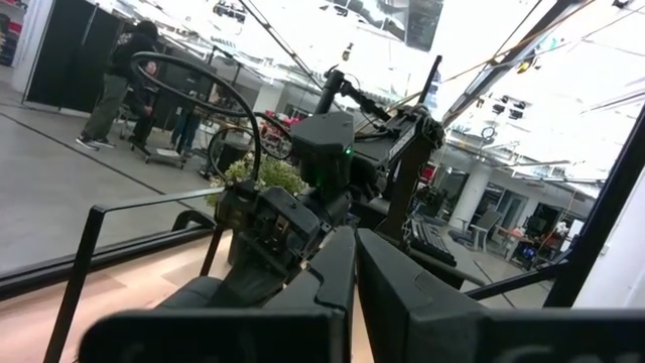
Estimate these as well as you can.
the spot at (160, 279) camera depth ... 0.493 m
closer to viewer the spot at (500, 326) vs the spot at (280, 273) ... the spot at (500, 326)
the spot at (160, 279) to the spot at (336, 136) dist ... 0.368 m
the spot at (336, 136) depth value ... 0.318 m
